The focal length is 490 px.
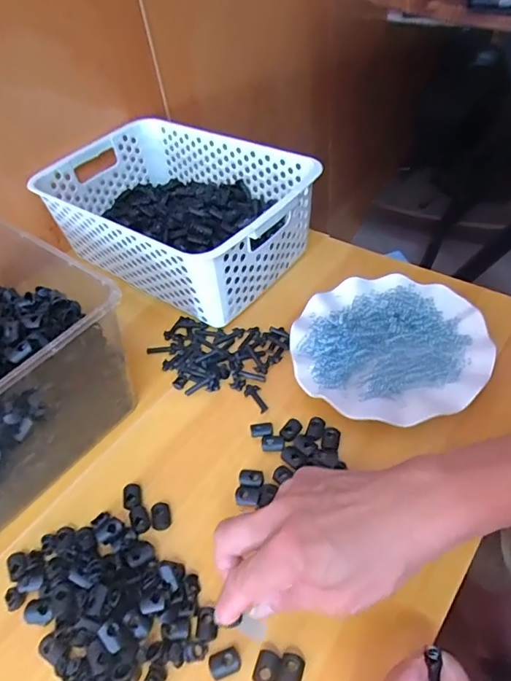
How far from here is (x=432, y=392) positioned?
433 millimetres

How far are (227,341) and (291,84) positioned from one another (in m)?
1.004

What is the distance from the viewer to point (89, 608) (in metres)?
0.335

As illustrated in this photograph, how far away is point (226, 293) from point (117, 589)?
0.281 meters

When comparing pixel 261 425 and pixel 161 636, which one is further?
pixel 261 425

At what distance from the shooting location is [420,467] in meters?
0.298

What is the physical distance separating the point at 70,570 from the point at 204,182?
49.1 cm

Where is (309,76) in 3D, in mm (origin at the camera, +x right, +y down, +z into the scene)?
(132, -650, 1192)

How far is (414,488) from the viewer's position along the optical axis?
0.288 m

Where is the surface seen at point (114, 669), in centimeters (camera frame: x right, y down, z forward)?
(-9.2, 21.5, 31.7)

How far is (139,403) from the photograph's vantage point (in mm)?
473

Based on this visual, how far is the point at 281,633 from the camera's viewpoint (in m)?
0.332

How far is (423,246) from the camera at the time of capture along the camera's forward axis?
1.401 m

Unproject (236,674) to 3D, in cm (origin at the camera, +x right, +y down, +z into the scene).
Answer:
(-1.2, 21.7, 31.6)

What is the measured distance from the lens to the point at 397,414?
41.7 cm

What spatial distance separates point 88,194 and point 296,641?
1.856 feet

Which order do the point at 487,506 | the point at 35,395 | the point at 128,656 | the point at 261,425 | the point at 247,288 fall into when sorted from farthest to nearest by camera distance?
the point at 247,288, the point at 261,425, the point at 35,395, the point at 128,656, the point at 487,506

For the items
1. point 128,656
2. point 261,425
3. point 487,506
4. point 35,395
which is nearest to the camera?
point 487,506

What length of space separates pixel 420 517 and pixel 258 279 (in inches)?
12.66

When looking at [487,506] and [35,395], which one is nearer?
[487,506]

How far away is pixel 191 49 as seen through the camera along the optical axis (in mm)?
1285

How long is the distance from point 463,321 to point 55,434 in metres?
0.389

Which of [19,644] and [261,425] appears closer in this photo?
[19,644]
